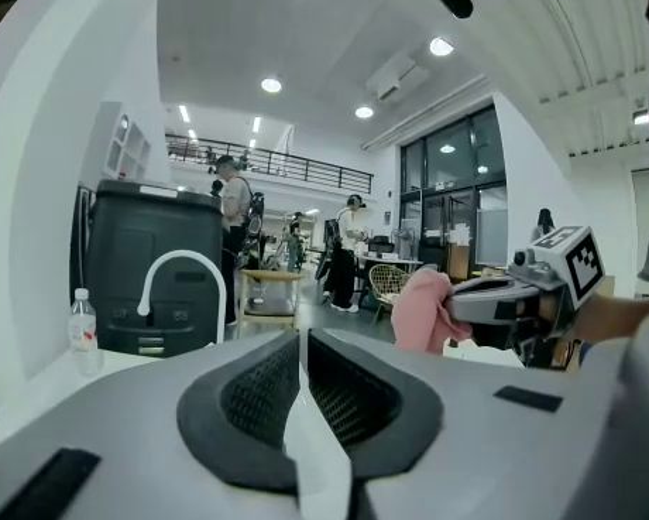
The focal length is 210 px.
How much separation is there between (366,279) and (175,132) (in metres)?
6.14

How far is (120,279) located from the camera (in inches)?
22.62

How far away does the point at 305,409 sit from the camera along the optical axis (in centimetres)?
49.3

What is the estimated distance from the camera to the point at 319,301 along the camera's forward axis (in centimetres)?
339.3

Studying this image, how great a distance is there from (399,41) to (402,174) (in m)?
4.29

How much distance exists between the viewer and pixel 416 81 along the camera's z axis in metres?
3.97

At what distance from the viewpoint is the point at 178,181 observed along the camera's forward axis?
4.62 m

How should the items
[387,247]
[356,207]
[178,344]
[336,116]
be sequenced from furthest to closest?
[336,116] → [387,247] → [356,207] → [178,344]

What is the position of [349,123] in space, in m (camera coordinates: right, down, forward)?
(0.893, -4.364, 6.019)

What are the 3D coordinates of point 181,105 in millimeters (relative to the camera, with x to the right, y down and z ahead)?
(-3891, -4155, 4076)

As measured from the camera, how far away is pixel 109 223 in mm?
531

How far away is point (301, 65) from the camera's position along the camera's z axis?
3764 mm

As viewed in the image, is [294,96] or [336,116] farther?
[336,116]

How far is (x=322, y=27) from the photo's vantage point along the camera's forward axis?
2779mm

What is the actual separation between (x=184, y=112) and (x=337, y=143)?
5.06 meters

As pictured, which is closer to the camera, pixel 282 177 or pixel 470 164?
pixel 470 164

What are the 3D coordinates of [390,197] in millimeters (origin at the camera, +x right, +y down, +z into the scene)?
(2266, -2085, 6928)

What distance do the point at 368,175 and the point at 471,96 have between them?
4.28 m

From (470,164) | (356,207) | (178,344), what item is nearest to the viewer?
(178,344)

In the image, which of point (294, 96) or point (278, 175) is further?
point (278, 175)

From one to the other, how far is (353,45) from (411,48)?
1.26 meters

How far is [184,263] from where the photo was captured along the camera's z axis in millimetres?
711

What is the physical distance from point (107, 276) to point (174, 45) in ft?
18.36
